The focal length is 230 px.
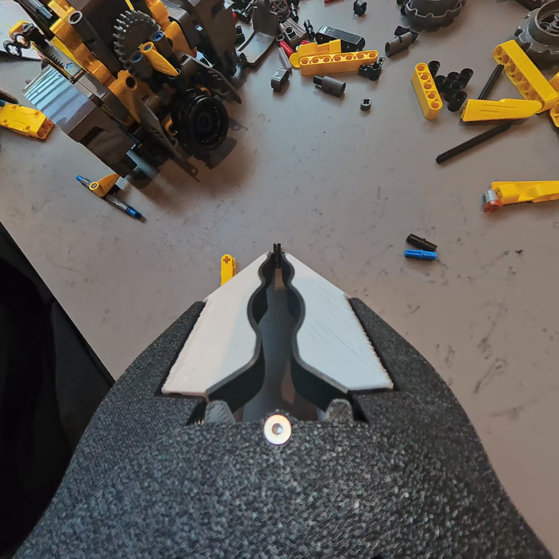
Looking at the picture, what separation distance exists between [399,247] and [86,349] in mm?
347

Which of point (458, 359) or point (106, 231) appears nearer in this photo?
point (458, 359)

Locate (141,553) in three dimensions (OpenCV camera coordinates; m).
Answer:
(-0.021, 0.042, 0.036)

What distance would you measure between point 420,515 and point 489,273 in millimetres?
138

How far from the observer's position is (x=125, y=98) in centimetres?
14.2

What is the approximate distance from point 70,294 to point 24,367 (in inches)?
6.62

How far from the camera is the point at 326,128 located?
0.170 metres

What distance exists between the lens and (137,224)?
0.180 meters

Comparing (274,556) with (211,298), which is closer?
(274,556)

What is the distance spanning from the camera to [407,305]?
0.444ft

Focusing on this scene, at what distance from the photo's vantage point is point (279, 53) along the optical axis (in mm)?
190

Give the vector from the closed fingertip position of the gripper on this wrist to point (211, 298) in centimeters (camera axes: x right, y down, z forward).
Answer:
(-2.8, 2.2, -5.6)

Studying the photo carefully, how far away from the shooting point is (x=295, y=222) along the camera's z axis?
0.520 feet

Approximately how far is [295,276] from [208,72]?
0.150m

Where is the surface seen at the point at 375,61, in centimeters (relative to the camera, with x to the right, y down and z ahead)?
(6.9, -15.6, 16.8)

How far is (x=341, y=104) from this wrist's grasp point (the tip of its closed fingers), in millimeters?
124

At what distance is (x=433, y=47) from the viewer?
6.64 inches

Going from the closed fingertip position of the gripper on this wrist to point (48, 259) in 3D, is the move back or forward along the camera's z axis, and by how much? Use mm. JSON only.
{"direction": "forward", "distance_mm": 34}

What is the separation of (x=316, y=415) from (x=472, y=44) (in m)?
0.267

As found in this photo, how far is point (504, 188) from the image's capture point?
0.436 ft

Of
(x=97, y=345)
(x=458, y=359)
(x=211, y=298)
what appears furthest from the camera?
(x=97, y=345)

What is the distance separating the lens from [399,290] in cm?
13.8

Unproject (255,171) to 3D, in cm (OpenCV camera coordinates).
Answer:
(-1.8, -7.9, 17.2)

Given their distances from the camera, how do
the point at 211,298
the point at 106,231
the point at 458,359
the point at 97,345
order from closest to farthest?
the point at 211,298 < the point at 458,359 < the point at 97,345 < the point at 106,231

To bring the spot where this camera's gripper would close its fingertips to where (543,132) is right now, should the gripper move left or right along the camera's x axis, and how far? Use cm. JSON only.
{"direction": "right", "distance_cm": 16.0}

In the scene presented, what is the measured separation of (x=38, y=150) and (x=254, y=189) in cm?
21.6

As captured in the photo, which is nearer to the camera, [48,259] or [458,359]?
[458,359]
